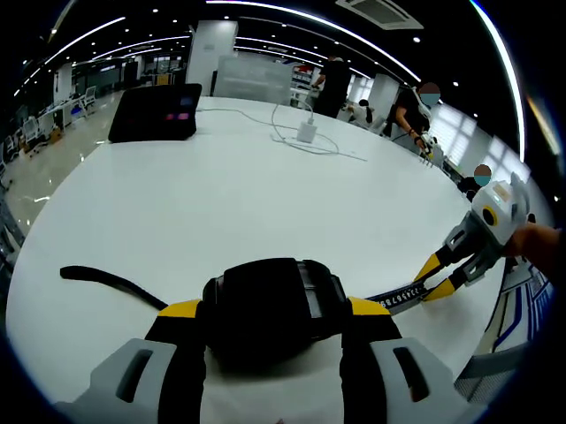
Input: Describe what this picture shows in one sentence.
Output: A wide-angle view shows a gripper at a black object with a strap on a white table, with a second gripper at the right and people in a large office behind.
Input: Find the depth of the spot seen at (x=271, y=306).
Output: About 0.073 m
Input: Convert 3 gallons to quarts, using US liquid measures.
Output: Three US gallons equal 12 quarts.
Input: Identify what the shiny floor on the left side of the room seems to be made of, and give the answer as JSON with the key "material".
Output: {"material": "polished tile or stone"}
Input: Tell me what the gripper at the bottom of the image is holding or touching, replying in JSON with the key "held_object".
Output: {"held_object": "a bulky black object with a strap"}
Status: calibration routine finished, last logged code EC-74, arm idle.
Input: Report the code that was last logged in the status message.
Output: The last logged code was EC-74.
